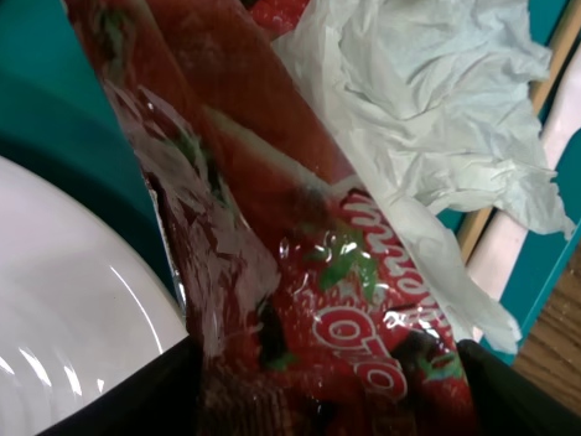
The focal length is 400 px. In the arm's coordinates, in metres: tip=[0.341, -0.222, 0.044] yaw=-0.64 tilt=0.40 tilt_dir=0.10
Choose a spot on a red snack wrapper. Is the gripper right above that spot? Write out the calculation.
Red snack wrapper: at (316, 323)
Where the gripper would land: (329, 357)
Gap right in the picture ~ -0.010 m
Gap up in the picture ~ 0.021 m
Picture right, in the arm's axes = (cos(yaw), sin(yaw)) = (cos(-0.64), sin(-0.64)) = (0.802, -0.597)
Picture up, in the arm's axes = (-sin(yaw), cos(yaw)) = (0.597, 0.802)
Move = gap right * picture right + gap up * picture up = -0.010 * (0.802, -0.597) + 0.021 * (0.597, 0.802) = (0.005, 0.023) m
Target = tip + move = (0.341, -0.222) + (0.005, 0.023) = (0.346, -0.199) m
Length of the move = sqrt(0.005**2 + 0.023**2) = 0.024 m
Lined up (within 0.02 m)? 0.024 >= 0.02, so no
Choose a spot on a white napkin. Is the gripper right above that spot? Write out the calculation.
White napkin: at (413, 62)
Where the gripper would land: (329, 357)
Gap right in the picture ~ 0.031 m
Gap up in the picture ~ 0.072 m
Picture right, in the arm's axes = (cos(yaw), sin(yaw)) = (cos(-0.64), sin(-0.64)) = (0.802, -0.597)
Picture up, in the arm's axes = (-sin(yaw), cos(yaw)) = (0.597, 0.802)
Move = gap right * picture right + gap up * picture up = 0.031 * (0.802, -0.597) + 0.072 * (0.597, 0.802) = (0.068, 0.039) m
Target = tip + move = (0.341, -0.222) + (0.068, 0.039) = (0.409, -0.183) m
Length of the move = sqrt(0.068**2 + 0.039**2) = 0.078 m
Lined up (within 0.02 m)? 0.078 >= 0.02, so no
